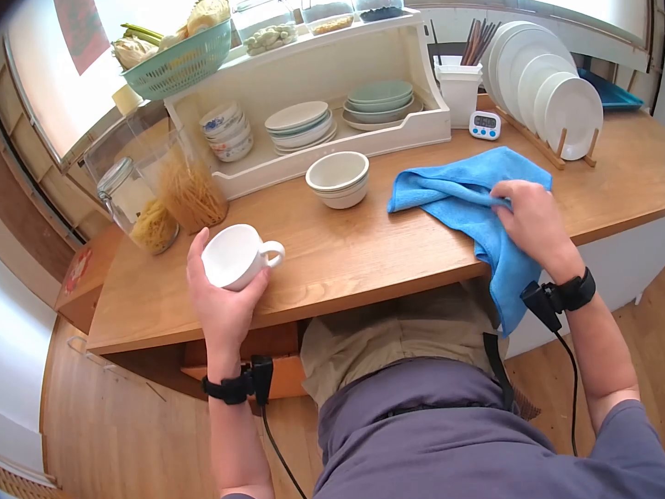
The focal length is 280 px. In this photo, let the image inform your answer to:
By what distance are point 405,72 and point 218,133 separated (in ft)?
1.545

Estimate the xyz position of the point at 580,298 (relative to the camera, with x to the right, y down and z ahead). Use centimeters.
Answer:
(27.2, 5.0, 21.8)

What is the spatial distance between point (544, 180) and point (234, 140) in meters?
0.667

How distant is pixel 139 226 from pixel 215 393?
1.329ft

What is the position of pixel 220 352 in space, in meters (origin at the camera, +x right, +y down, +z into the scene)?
(-0.138, 0.121, 0.308)

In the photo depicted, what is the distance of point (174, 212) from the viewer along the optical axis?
513mm

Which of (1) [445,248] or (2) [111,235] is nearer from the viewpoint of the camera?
(1) [445,248]

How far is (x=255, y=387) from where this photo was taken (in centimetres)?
34.9

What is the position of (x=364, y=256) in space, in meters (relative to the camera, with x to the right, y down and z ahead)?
(0.044, 0.010, 0.395)

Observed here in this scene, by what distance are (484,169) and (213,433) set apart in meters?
0.565

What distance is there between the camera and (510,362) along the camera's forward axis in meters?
0.908

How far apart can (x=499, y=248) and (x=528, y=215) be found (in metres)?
0.071

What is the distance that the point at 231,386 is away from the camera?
1.024 feet

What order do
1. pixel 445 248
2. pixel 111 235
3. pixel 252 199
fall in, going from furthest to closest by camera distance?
pixel 111 235 > pixel 252 199 > pixel 445 248

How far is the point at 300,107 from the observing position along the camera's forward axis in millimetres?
578

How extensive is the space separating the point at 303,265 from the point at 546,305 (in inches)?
13.35

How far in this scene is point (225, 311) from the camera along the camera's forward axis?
0.316 m

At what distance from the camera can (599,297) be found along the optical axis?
21.5 cm

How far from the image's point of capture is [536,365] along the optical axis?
857mm

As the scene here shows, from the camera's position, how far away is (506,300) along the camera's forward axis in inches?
12.73

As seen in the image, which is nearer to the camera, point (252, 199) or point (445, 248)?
point (445, 248)

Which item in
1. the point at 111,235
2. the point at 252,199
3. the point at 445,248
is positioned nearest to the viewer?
the point at 445,248
